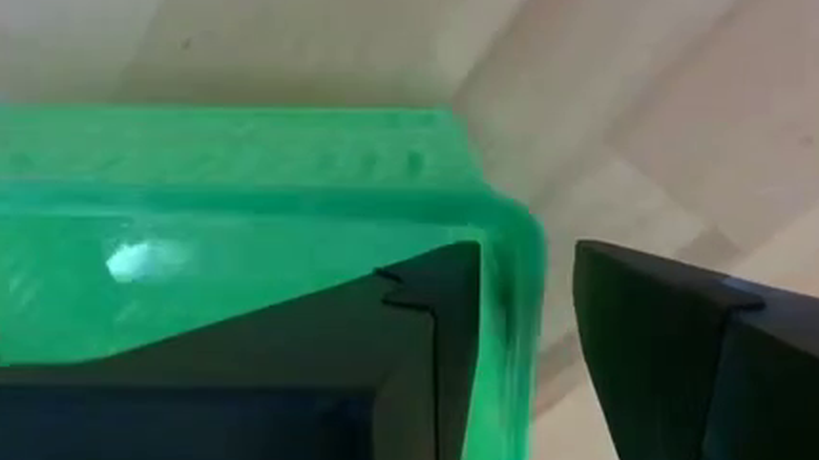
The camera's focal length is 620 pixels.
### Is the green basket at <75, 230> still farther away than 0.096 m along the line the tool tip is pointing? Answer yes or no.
no

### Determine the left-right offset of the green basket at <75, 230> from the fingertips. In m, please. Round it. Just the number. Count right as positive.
-0.12

